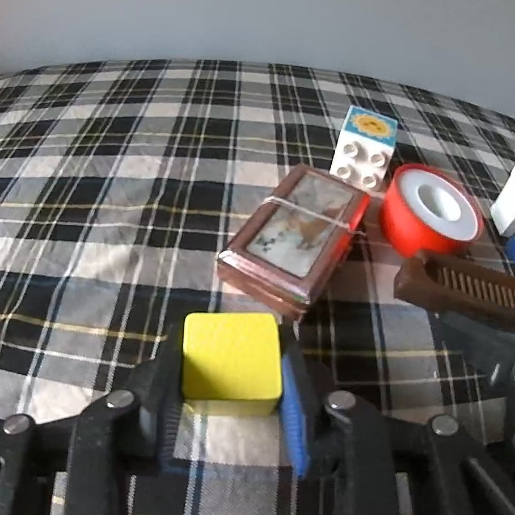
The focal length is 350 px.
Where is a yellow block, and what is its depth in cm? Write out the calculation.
Position in the image: (232, 352)
Edge pixels: (183, 364), (280, 364)
Size in pixels = 280 - 183 = 97 px
Physical size ~ 2.9 cm
Distance = focal length * physical size / size in pixels = 350 * 2.9 / 97 = 10.5 cm
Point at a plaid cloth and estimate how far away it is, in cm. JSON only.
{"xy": [24, 255], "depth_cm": 14.9}
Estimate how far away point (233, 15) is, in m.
0.274
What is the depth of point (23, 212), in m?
0.167
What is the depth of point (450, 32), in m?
0.252
